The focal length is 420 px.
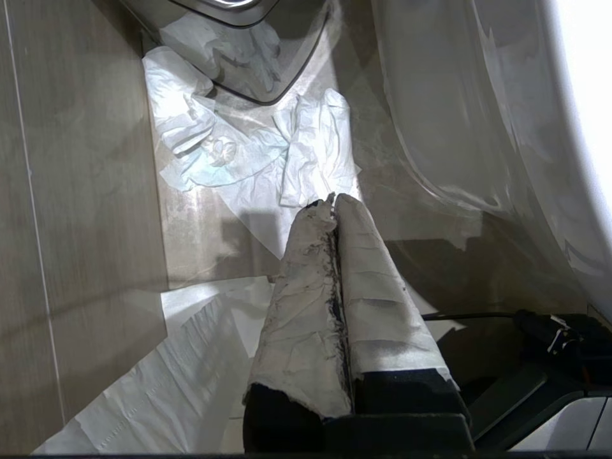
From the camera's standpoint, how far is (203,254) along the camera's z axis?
1.974 feet

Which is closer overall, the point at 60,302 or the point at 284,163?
the point at 60,302

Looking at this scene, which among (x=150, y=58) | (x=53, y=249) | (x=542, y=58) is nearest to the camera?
(x=542, y=58)

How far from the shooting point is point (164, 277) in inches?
23.22

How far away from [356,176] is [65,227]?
373 mm

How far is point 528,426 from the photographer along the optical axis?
1.240ft

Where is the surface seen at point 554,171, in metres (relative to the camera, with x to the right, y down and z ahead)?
(0.124, -0.029, 0.213)

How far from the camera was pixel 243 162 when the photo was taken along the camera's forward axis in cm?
58.0

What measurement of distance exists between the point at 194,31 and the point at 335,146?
9.18 inches

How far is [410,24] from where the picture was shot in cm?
51.3

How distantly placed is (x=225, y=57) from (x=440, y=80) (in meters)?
0.269

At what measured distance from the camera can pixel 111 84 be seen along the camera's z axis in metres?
0.475

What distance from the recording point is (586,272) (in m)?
0.220

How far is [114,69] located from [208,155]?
6.08 inches

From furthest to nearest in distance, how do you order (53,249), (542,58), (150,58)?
1. (150,58)
2. (53,249)
3. (542,58)

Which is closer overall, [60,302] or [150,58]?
[60,302]

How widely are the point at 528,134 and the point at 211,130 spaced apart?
0.426 meters

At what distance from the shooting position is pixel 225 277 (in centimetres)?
60.7

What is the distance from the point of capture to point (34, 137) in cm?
33.7

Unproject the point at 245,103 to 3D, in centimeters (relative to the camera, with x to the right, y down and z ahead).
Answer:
(-8.5, -17.5, 58.0)

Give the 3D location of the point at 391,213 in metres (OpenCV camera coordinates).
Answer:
(0.120, -0.022, 0.594)

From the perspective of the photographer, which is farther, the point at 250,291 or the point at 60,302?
the point at 250,291

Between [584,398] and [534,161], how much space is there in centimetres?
26.2
